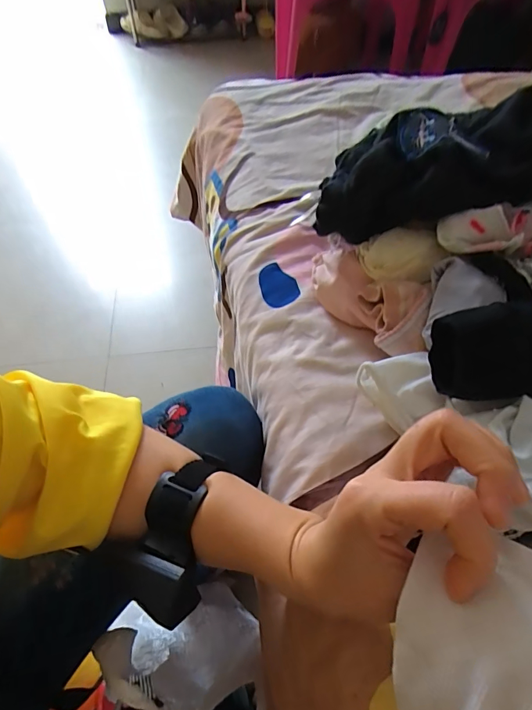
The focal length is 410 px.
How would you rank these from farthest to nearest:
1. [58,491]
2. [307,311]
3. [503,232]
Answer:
[307,311] → [503,232] → [58,491]

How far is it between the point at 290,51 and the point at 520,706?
2.087m

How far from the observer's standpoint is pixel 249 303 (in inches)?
17.57

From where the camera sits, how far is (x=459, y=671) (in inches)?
5.97

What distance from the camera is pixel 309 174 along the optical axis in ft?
1.862

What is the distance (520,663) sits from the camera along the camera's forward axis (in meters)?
0.143

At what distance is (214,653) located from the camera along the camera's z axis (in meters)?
0.457

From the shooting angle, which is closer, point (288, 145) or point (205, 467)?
point (205, 467)

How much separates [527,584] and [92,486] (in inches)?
9.84

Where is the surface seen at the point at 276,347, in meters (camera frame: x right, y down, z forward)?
(0.010, -0.006, 0.400)

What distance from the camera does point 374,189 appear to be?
1.122ft

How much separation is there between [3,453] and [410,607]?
0.780ft

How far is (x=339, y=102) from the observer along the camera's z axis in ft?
2.195

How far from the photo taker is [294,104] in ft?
2.236

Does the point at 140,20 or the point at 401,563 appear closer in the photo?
the point at 401,563

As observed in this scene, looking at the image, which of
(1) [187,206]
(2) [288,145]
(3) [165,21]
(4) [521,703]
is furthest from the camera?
(3) [165,21]

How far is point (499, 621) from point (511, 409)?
142 millimetres

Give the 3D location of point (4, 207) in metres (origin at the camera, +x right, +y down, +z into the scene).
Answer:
(-0.855, -0.475, 1.361)

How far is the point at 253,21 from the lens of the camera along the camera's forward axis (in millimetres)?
2131

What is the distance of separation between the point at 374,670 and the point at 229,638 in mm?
329

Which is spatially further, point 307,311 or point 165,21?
point 165,21

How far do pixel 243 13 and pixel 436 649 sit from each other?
2.579 metres

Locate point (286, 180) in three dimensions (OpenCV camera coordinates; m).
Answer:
(0.025, -0.226, 0.563)
